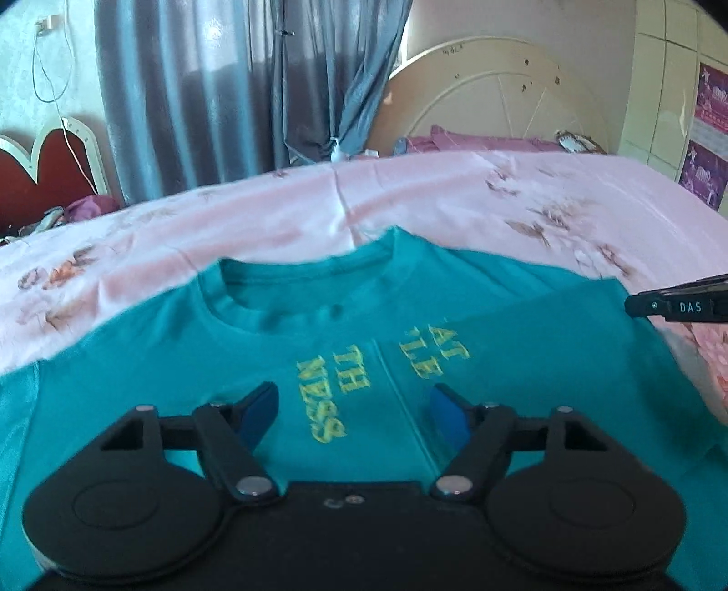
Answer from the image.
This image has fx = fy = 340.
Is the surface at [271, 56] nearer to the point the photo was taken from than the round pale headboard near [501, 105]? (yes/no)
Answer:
Yes.
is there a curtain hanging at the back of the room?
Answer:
yes, a curtain is hanging at the back.
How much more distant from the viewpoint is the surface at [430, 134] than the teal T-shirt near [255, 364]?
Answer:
Around 49.8in.
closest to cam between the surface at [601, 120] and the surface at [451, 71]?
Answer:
The surface at [451, 71].
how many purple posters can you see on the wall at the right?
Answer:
there are two purple posters.
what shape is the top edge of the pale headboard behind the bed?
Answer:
it's a rounded arch.
